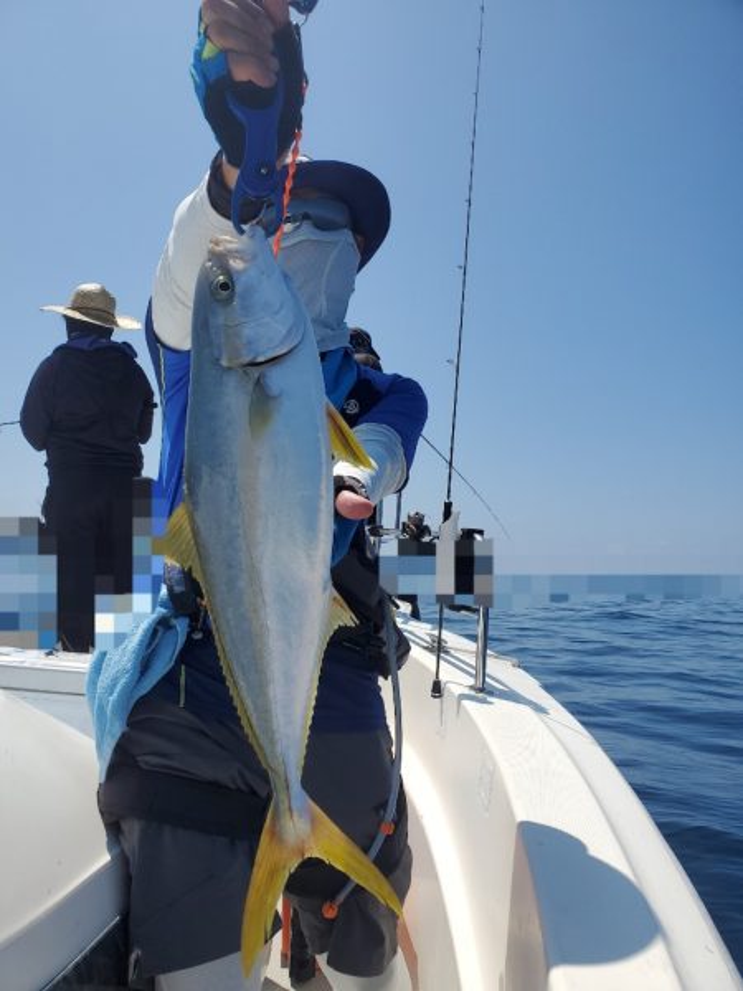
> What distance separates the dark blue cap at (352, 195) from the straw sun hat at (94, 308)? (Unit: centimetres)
Roughly 195 centimetres
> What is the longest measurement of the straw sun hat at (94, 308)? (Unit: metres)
Roughly 0.37 metres
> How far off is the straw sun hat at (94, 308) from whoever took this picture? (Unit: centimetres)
Roughly 333 centimetres
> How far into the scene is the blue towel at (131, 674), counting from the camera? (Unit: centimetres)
Roughly 146 centimetres
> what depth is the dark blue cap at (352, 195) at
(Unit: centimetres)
Roughly 166 centimetres
